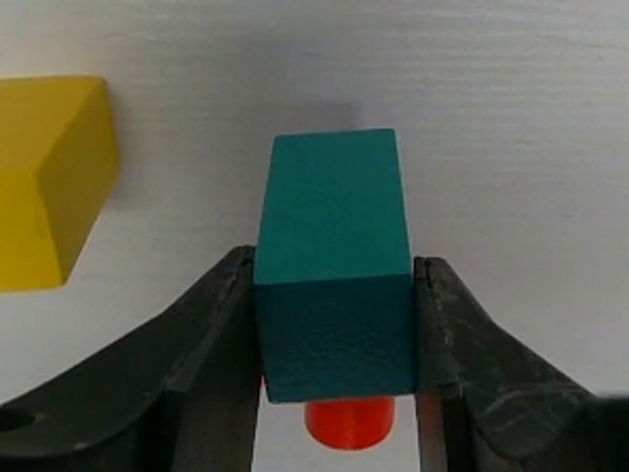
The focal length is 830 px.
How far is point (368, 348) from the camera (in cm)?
9.7
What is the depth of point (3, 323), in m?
0.217
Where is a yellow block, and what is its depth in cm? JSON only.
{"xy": [3, 197], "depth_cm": 14.5}
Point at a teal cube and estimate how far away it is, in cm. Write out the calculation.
Position in the image: (332, 253)
Edges: (253, 271), (409, 261)
Size in pixels = √((409 − 253)² + (271 − 261)²) = 156 px
True size ≈ 2.4 cm
Distance = focal length × true size / size in pixels = 830 × 2.4 / 156 = 12.8 cm
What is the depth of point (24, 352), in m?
0.222
